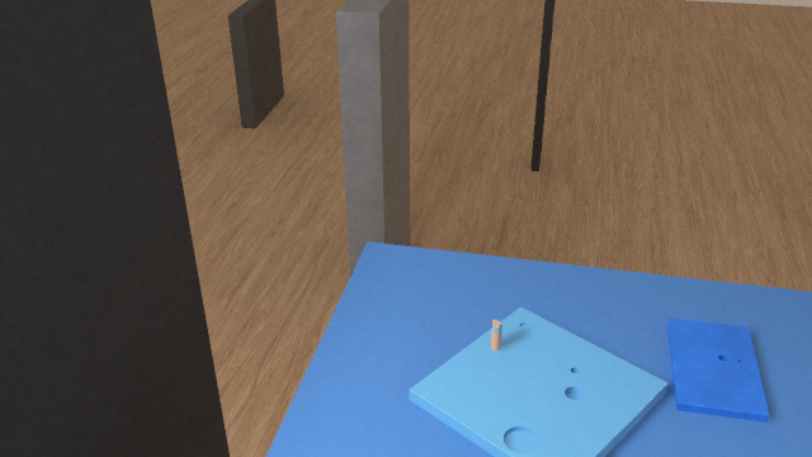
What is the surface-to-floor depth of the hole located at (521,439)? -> 0.6 cm
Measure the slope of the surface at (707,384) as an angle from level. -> 0 degrees
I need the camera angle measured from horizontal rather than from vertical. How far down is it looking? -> 32 degrees
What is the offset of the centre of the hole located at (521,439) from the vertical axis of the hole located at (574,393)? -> 8.7 cm
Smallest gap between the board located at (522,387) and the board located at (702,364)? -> 0.9 cm
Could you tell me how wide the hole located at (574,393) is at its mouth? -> 1.9 cm
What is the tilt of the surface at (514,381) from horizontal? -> 0 degrees
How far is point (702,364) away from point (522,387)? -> 19.9 cm
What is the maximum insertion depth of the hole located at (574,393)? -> 0.9 cm
